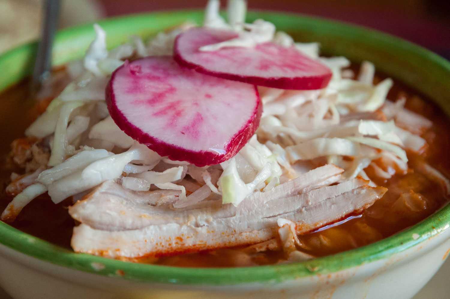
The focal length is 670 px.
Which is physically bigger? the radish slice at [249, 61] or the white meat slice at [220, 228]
white meat slice
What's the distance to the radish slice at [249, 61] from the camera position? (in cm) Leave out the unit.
18.3
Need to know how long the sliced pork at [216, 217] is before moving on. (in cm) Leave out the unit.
7.2
